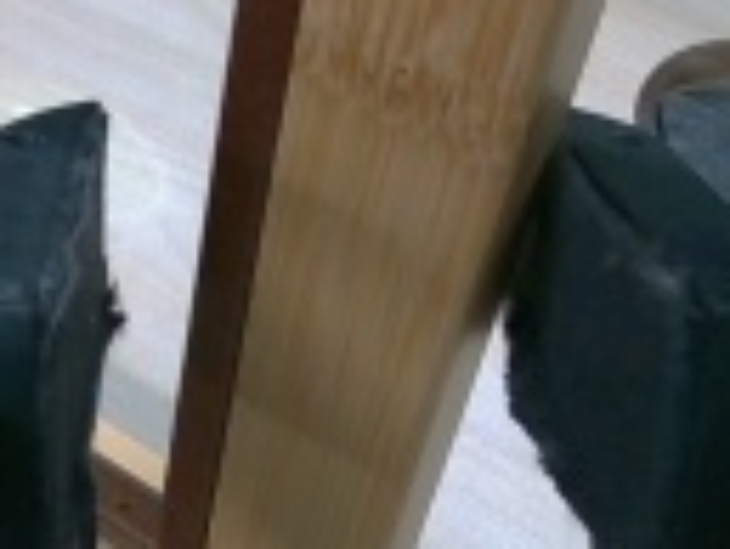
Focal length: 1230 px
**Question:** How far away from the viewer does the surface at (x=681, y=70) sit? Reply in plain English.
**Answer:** I'd say 0.292 m.

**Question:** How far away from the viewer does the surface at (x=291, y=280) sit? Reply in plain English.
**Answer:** I'd say 0.092 m.

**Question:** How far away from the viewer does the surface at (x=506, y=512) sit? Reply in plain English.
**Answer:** I'd say 0.238 m.

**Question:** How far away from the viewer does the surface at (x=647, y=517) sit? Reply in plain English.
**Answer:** I'd say 0.080 m.

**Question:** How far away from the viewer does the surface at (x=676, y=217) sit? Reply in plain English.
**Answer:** I'd say 0.083 m.

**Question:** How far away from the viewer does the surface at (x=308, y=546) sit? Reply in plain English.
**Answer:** I'd say 0.104 m.

